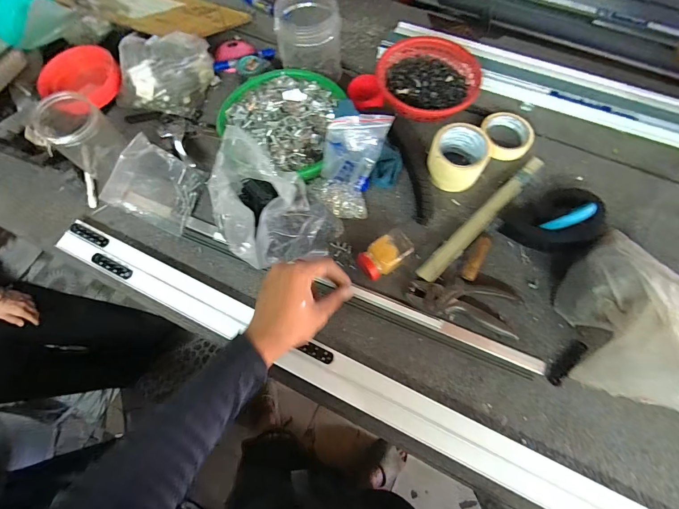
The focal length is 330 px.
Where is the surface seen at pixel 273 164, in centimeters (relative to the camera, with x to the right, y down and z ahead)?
(-11.2, -15.2, 55.6)

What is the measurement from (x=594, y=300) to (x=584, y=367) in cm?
10.4

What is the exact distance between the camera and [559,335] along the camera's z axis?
0.53m

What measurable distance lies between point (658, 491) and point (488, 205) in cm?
46.6

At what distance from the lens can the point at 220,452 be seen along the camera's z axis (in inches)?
47.44

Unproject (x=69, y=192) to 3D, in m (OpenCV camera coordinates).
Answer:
(-0.527, -0.121, 0.642)

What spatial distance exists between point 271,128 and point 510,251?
0.47 metres

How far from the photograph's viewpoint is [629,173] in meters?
0.62

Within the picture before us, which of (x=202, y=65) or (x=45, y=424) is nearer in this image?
(x=202, y=65)

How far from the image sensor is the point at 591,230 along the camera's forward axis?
1.708 ft

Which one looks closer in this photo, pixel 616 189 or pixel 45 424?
pixel 616 189

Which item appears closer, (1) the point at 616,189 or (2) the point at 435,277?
(2) the point at 435,277

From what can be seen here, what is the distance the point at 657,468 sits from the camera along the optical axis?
461 mm

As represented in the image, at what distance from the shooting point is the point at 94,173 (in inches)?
25.58

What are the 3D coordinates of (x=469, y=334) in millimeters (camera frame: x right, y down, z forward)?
(208, 128, 527)

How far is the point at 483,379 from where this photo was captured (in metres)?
0.50

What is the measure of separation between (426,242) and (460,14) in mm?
1344

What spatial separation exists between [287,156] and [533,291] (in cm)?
47.4

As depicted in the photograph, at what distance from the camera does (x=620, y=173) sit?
62.0 centimetres

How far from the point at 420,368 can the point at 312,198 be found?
0.32m

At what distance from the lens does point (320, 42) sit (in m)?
0.61

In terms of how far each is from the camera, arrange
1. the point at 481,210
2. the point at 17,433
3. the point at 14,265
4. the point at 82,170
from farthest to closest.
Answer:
the point at 14,265 → the point at 17,433 → the point at 82,170 → the point at 481,210

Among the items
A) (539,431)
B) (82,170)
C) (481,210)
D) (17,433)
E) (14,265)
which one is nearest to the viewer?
(539,431)
